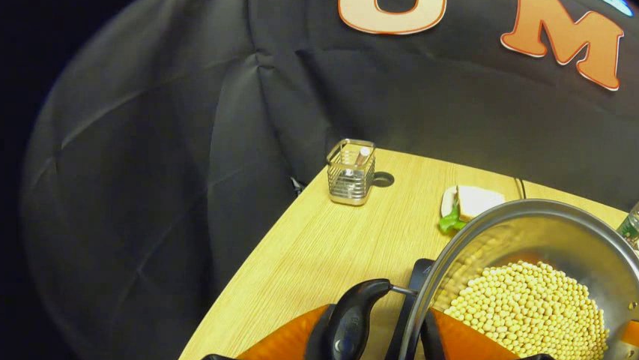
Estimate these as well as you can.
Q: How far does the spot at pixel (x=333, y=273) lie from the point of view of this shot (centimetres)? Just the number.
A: 29.2
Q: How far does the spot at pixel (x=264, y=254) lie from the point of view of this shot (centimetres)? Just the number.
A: 33.4
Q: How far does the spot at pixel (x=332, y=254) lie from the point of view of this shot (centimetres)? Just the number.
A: 32.1
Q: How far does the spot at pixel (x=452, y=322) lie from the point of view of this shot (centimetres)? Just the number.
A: 8.6
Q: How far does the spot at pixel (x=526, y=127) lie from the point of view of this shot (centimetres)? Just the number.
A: 39.7
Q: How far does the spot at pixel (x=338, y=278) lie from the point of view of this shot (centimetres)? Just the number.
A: 28.3
